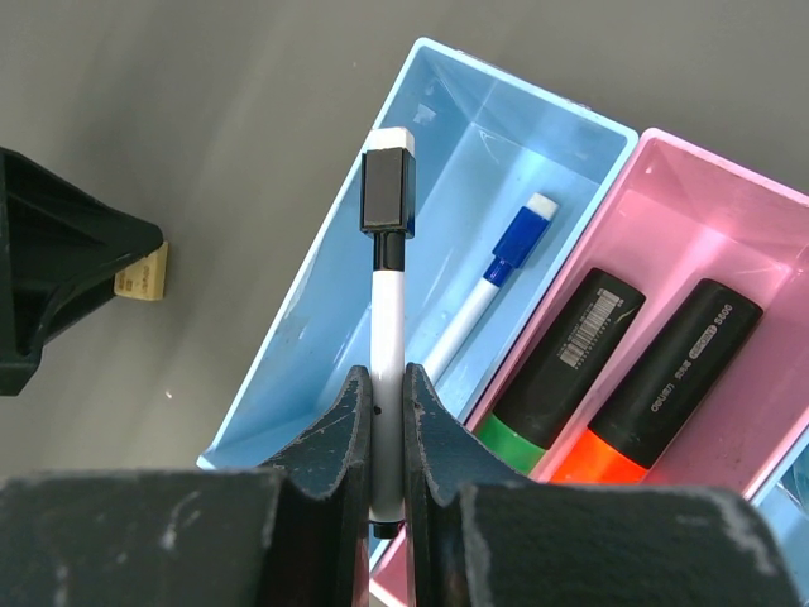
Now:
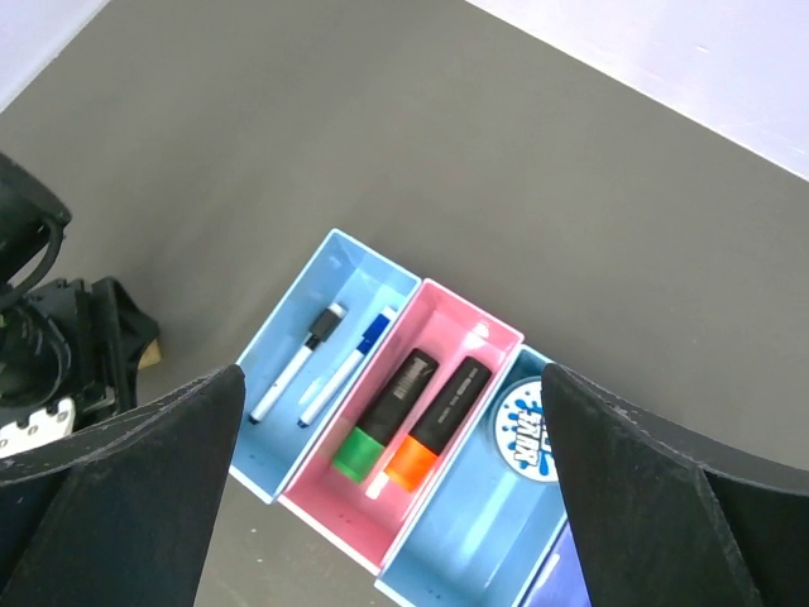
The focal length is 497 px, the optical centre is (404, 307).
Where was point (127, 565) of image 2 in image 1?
on the gripper
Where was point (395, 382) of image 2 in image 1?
[560, 337]
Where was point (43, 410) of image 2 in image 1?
out of view
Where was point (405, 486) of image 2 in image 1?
hidden
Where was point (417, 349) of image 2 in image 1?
[600, 271]
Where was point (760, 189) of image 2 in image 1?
out of view
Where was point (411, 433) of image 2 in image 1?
[594, 425]
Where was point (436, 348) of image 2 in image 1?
[637, 265]
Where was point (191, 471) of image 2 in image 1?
on the gripper
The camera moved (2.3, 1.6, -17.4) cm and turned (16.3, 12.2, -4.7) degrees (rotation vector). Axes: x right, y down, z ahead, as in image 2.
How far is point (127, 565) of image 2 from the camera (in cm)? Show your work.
Match in image 1: it moves with the camera, so can't triangulate
Depth by eye ≈ 8.4 cm
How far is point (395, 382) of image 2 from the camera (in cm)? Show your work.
Match in image 1: (560, 337)
Lens distortion: small
With the camera's turn undone = (560, 337) rotated by (-16.3, -12.2, 4.7) degrees = (446, 490)
Disparity in y = 490 - 382 = 108 px
Pixels from centre = 490 - 307 = 183 px
Depth = (focal length · move down - pixels from centre · move ahead) / disparity = (497 · 1.6 - 183 · (-17.4)) / 108 = (795.2 - (-3184.2)) / 108 = 3979.4 / 108 = 36.8 cm
